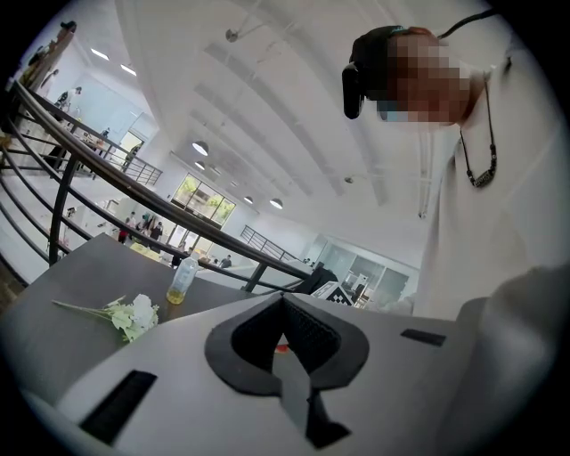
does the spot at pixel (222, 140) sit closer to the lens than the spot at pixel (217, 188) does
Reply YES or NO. YES
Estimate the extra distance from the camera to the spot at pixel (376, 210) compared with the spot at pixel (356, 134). 4.9 feet
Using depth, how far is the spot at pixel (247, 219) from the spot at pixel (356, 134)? 21.0 feet
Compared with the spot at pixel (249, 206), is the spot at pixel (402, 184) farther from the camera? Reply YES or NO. NO
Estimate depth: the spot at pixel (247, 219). 24.1 feet
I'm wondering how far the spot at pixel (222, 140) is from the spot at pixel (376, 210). 19.2 feet
